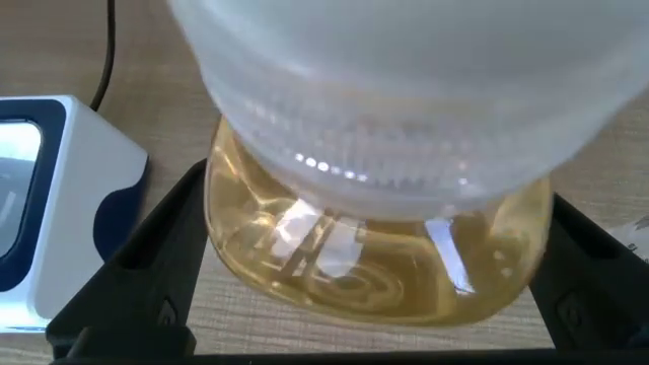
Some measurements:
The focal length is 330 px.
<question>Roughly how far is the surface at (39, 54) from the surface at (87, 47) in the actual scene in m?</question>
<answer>0.037 m</answer>
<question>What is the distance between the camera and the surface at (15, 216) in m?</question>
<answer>0.144 m</answer>
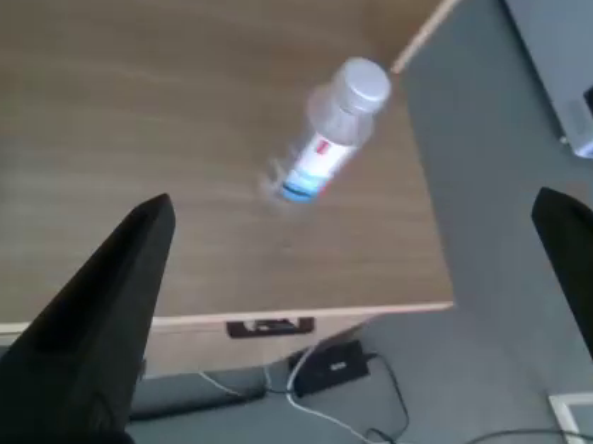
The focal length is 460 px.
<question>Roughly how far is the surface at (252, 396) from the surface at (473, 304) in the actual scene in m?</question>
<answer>0.792 m</answer>
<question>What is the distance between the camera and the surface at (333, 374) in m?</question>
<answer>1.131 m</answer>
